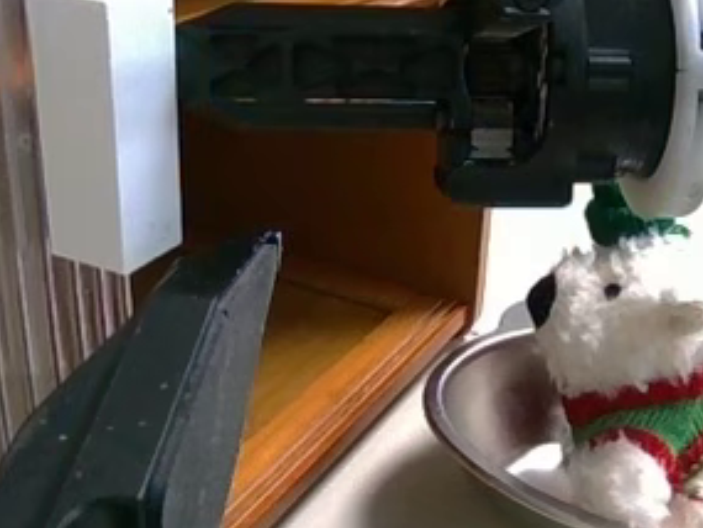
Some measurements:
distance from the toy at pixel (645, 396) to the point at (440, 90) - 0.159 m
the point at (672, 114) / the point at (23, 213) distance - 0.139 m
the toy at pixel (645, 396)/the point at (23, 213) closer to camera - The point at (23, 213)
